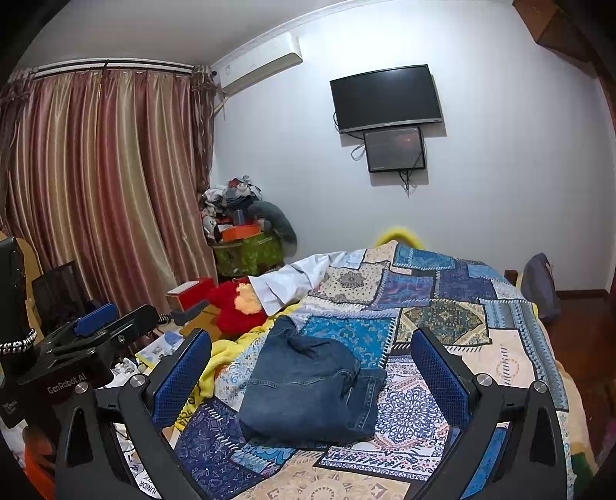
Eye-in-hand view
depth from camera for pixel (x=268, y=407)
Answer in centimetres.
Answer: roughly 35.0 cm
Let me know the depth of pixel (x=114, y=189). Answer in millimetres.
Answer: roughly 1244 mm
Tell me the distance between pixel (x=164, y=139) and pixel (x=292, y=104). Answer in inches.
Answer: roughly 45.5 in
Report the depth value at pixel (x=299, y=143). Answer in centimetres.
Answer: roughly 176.0 cm
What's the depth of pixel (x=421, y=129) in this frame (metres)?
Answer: roughly 1.308 m
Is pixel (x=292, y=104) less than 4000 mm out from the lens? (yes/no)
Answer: yes
